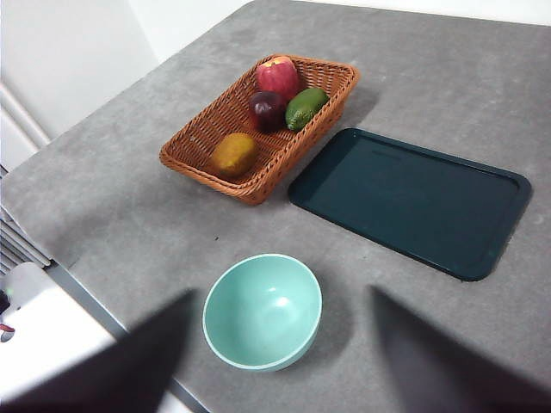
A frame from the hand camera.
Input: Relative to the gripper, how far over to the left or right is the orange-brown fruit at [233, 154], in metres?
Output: left by 0.067 metres
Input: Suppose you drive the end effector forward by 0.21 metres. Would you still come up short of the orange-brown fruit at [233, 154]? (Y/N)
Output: Y
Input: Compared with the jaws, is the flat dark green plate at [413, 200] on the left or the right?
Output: right
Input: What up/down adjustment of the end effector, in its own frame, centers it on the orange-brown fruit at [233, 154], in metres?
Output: down by 0.055 metres
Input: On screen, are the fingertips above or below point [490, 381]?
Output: above
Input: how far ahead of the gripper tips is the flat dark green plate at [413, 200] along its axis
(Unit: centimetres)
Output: approx. 34.7 centimetres
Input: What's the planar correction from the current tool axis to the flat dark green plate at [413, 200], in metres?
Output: right by 0.163 metres / down by 0.097 metres
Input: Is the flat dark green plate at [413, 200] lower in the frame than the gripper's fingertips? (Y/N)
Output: N
